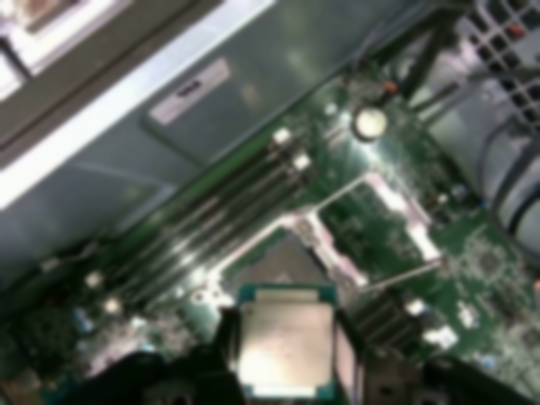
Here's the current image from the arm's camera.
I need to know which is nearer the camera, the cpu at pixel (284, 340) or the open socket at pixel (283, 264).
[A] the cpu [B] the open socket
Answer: A
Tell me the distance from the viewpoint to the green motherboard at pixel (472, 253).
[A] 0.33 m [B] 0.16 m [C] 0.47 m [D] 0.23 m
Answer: D
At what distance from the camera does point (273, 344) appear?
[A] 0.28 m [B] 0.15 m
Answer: B
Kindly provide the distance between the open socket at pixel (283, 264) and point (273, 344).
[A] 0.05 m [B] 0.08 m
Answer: B
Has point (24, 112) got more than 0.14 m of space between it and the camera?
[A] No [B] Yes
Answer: A
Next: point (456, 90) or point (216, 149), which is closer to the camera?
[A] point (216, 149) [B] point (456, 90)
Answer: A
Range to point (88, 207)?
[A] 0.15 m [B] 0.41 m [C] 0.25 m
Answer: A
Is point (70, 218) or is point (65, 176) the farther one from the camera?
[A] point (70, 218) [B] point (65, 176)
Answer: A
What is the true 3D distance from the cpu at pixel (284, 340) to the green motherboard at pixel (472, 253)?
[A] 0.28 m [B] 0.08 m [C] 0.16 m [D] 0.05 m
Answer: C
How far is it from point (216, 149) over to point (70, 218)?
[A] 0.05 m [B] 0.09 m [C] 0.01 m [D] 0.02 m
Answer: B
